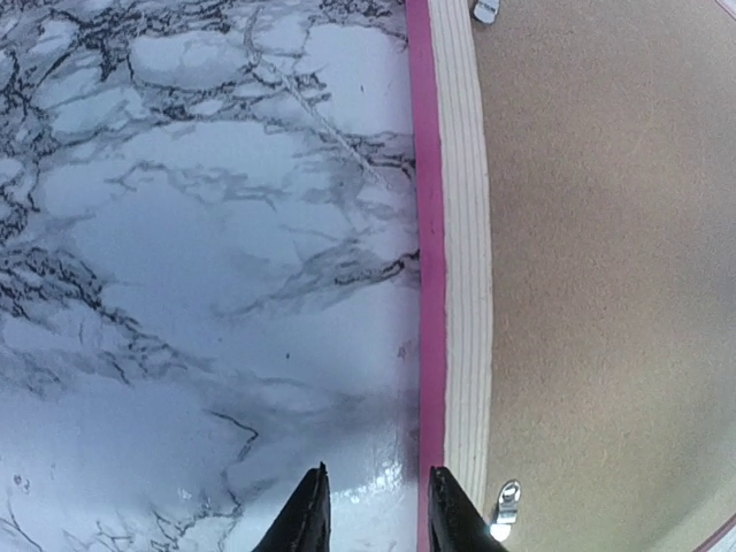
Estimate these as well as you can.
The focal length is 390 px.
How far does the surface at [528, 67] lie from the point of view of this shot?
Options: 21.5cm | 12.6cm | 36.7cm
12.6cm
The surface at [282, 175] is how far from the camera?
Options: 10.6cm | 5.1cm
10.6cm
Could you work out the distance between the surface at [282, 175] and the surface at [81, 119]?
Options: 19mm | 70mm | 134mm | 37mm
70mm
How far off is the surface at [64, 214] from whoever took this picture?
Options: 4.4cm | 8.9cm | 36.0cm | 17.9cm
8.9cm
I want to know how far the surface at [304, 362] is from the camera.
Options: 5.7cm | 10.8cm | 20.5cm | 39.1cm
10.8cm
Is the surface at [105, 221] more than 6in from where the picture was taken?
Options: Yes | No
No
